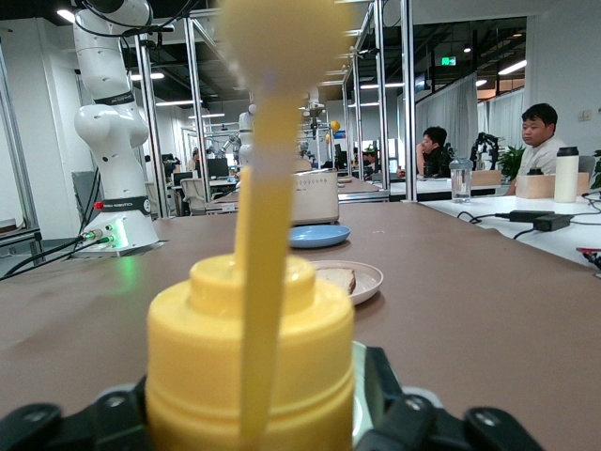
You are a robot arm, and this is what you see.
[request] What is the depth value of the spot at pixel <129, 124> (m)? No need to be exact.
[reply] 0.97 m.
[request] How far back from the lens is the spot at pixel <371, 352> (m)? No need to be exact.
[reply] Somewhere near 0.14 m.
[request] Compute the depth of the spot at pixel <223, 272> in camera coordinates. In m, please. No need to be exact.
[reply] I'd say 0.10 m.
